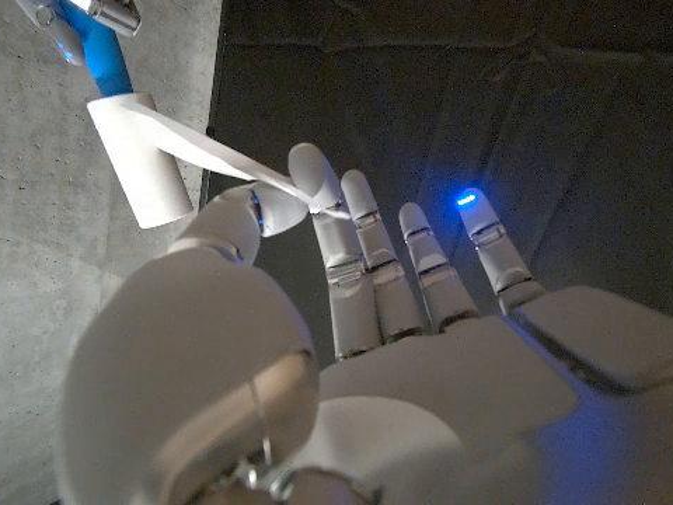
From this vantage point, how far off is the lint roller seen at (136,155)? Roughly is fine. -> 26cm
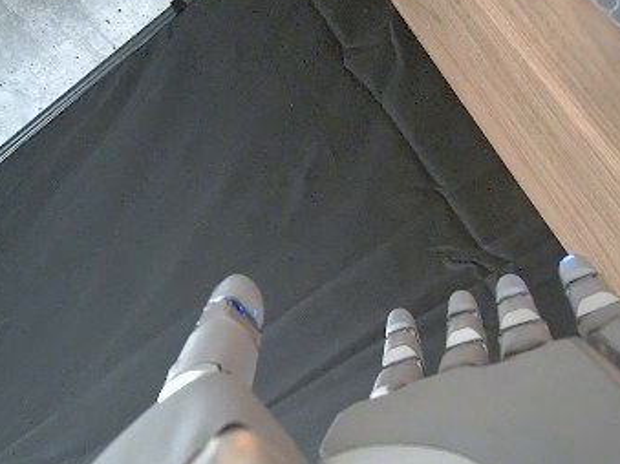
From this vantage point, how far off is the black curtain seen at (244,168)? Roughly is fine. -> 61cm
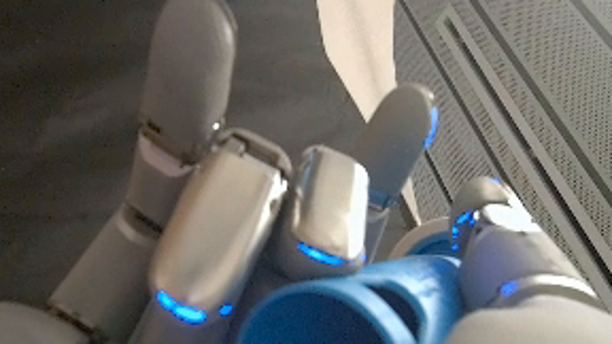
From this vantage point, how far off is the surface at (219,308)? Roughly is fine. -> 8cm
